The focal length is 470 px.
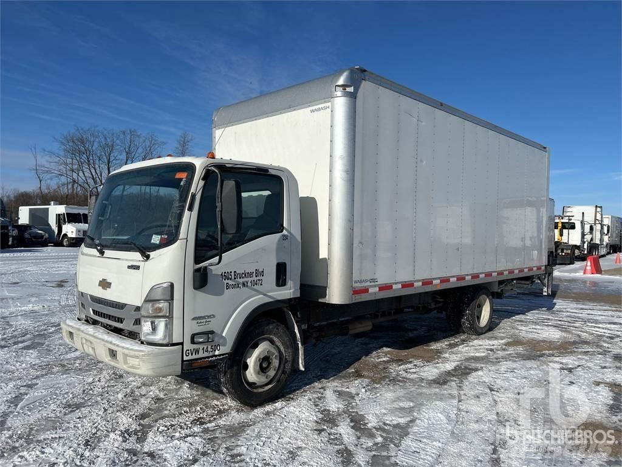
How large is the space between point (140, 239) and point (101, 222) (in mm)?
898

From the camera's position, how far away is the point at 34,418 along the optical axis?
180 inches

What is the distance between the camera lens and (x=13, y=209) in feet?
198

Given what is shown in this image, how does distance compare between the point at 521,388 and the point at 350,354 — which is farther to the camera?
the point at 350,354

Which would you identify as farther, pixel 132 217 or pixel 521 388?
pixel 521 388

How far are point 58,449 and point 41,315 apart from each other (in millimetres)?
6051

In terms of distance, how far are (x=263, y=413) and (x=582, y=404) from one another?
11.5 feet

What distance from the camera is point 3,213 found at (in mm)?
33469

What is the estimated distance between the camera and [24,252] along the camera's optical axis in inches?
1067

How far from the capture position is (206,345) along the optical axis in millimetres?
4406

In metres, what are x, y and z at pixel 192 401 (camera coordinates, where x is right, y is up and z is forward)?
(-1.28, -1.81, 5.10)

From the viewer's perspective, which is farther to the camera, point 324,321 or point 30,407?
point 324,321

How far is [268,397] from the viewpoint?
503cm

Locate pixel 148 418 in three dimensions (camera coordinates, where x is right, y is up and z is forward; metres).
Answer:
(-1.61, -1.82, 4.65)

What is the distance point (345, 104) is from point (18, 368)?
17.1 feet

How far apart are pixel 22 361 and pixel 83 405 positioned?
2030mm

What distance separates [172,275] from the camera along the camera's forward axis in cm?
414

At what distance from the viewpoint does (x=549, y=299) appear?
44.7 ft

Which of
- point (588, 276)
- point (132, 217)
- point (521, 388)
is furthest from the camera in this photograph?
point (588, 276)

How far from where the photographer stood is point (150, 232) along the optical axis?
14.5ft

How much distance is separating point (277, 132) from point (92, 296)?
112 inches

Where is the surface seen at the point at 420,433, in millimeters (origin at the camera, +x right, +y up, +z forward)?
(1020, -1872, 4402)

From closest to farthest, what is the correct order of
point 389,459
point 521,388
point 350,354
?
point 389,459, point 521,388, point 350,354
